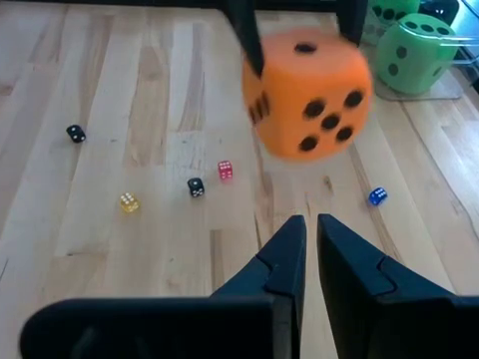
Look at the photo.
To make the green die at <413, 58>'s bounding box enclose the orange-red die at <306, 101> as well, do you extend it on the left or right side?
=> left
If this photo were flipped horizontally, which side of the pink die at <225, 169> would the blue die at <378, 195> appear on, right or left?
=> left
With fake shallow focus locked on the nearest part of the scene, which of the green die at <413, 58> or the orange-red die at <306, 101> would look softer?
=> the green die
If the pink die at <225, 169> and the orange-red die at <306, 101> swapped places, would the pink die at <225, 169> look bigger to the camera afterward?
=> yes
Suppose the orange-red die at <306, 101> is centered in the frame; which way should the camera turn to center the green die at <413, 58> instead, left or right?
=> right
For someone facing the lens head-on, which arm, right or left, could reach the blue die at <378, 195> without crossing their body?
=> left
